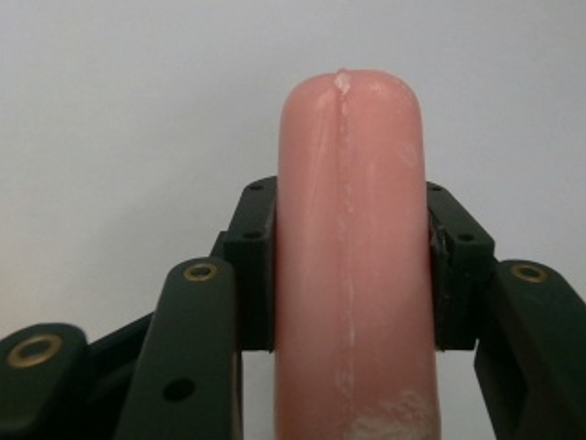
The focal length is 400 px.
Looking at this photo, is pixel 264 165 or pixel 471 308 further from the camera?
pixel 264 165

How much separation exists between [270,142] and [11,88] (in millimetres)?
141

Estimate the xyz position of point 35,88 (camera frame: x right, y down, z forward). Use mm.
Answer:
(-137, -70, 219)

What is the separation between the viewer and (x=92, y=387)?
0.065m

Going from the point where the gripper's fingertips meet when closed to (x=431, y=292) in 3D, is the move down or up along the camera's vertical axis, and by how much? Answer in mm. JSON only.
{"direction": "down", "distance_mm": 20}

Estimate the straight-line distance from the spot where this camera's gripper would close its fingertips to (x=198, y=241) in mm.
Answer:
98

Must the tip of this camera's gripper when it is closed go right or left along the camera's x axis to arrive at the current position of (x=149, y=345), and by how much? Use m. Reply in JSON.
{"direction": "left", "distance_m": 0.033}

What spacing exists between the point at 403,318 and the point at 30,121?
0.219 meters

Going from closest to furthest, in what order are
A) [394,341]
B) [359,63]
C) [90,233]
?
[394,341]
[90,233]
[359,63]

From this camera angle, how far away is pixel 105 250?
0.187m

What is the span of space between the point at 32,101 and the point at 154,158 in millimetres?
76

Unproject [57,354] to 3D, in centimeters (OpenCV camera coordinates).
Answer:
(-3.4, 1.9, 5.9)

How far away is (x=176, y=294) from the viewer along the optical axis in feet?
0.235

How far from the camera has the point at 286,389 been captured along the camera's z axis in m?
0.077

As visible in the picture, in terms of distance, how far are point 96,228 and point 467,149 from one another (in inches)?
7.38

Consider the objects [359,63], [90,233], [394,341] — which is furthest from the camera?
[359,63]

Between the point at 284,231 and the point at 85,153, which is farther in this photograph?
the point at 85,153

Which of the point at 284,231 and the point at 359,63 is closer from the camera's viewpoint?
the point at 284,231

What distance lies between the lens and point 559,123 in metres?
0.205

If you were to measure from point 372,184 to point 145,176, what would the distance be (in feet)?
0.490

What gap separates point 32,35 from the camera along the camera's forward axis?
23.2 centimetres

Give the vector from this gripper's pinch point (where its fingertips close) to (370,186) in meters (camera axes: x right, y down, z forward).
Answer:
(0.004, -0.002, -0.027)

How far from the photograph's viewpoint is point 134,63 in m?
0.225

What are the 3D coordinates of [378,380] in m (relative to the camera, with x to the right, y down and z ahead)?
(0.015, 0.029, 0.071)

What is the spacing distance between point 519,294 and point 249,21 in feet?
0.727

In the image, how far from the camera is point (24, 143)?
8.15 inches

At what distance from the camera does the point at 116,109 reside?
214 millimetres
